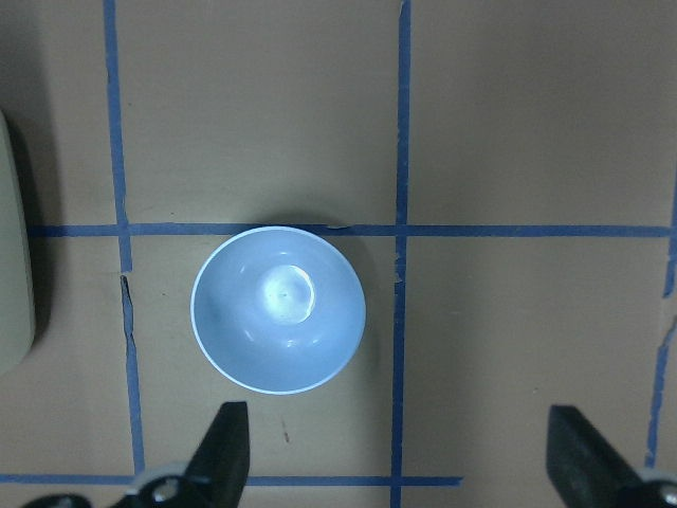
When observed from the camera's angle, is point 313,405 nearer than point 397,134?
No

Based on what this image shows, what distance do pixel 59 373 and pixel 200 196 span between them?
21.5cm

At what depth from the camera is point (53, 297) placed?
17.54 inches

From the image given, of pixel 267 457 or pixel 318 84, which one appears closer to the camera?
pixel 318 84

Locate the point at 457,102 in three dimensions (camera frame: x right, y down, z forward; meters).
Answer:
(0.099, -0.131, 0.417)

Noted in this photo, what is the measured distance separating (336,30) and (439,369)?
313 millimetres

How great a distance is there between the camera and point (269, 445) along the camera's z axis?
1.544ft

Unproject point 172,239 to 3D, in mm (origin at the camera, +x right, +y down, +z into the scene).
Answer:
(-150, -15, 438)

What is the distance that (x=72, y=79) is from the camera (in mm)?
414

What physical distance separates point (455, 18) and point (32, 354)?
1.576ft

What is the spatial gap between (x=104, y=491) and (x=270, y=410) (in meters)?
0.186

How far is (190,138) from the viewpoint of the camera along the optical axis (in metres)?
0.422

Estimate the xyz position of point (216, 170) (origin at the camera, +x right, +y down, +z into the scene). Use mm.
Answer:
(-109, -74, 427)

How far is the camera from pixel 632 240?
17.17 inches

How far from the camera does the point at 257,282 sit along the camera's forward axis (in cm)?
43.6

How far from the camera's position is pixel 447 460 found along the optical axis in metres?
0.472

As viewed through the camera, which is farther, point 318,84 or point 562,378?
point 562,378

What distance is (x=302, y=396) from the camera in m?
0.464

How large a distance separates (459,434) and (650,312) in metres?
0.207

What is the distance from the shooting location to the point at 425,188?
42.9 cm

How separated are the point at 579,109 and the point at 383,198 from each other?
182 millimetres
